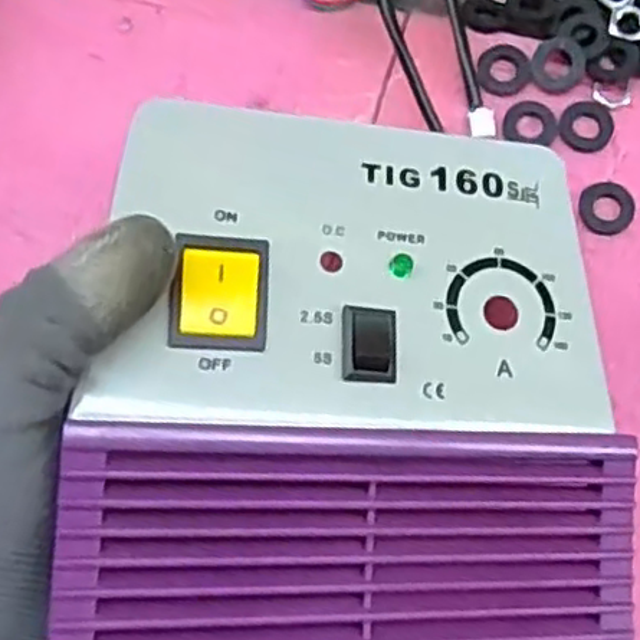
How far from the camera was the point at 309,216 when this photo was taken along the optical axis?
0.246m

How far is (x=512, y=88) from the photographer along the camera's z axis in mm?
309

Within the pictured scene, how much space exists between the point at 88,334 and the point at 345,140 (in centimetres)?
9.5

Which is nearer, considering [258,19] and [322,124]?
[322,124]

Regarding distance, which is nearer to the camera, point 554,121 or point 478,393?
point 478,393

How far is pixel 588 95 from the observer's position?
1.001ft

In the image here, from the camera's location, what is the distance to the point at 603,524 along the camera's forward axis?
0.743ft

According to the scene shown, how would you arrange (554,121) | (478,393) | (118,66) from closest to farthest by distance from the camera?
(478,393)
(554,121)
(118,66)

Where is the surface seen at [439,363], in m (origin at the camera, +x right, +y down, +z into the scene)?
(0.034, 0.012, 0.237)

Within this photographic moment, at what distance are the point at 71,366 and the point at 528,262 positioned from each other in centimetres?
13.0

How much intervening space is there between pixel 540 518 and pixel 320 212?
0.344ft

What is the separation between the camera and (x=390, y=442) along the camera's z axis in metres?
0.222

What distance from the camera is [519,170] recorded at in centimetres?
26.2

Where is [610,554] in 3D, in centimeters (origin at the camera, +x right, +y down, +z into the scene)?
(8.0, 6.4, 22.6)

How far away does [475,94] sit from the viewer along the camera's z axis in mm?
308

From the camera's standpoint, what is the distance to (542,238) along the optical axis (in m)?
0.257

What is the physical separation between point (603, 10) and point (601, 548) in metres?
0.200

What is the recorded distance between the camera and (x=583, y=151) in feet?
0.987

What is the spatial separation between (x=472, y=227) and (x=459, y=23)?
9.8 cm

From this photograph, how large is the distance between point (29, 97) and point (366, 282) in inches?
6.50

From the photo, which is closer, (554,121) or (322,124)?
(322,124)

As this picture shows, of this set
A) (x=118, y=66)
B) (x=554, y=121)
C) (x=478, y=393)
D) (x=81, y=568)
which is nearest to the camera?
(x=81, y=568)

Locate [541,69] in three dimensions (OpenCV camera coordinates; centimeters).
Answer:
(8.2, -9.2, 30.8)
